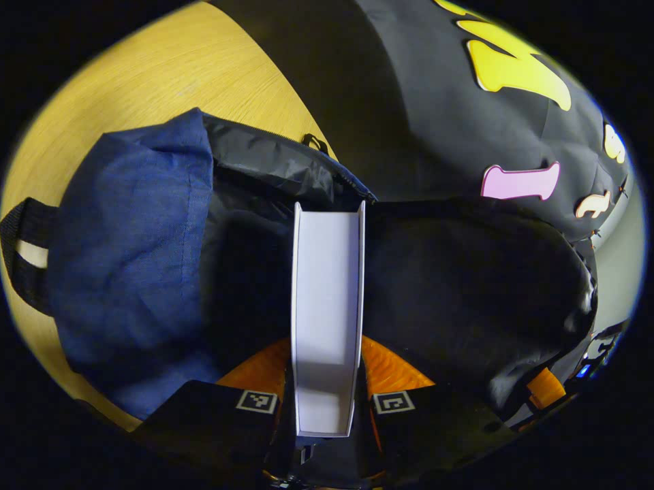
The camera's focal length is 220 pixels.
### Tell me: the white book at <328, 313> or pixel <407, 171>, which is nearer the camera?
Pretty sure it's the white book at <328, 313>.

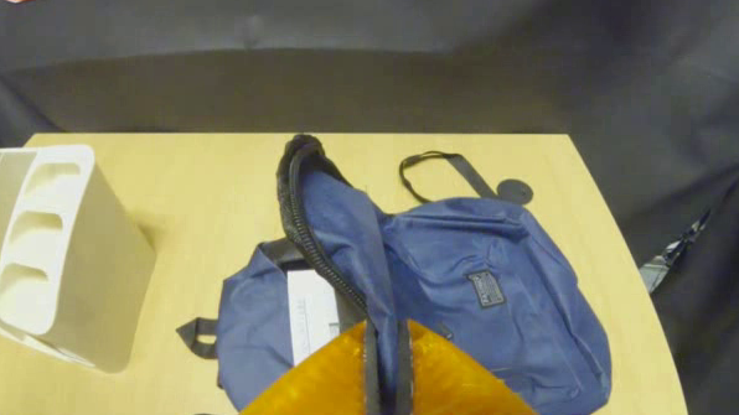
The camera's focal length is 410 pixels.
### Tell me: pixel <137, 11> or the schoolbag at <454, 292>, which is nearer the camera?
Pretty sure it's the schoolbag at <454, 292>.

